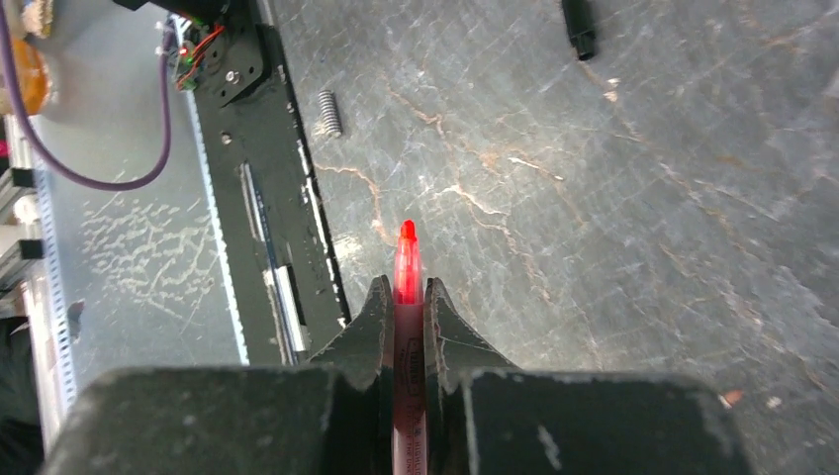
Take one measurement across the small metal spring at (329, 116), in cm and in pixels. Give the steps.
Real size: about 3.5 cm
Edges: (323, 91), (334, 136)
Size in pixels = sqrt((334 - 323)^2 + (136 - 91)^2) = 46 px
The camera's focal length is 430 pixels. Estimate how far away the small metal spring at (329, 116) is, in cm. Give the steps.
Depth = focal length * real size / size in pixels = 430 * 3.5 / 46 = 32.7 cm
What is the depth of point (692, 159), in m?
0.205
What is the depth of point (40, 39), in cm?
60.4
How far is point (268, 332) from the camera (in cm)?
35.5
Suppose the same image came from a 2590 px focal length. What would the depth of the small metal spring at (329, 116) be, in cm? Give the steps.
Depth = focal length * real size / size in pixels = 2590 * 3.5 / 46 = 197.1 cm
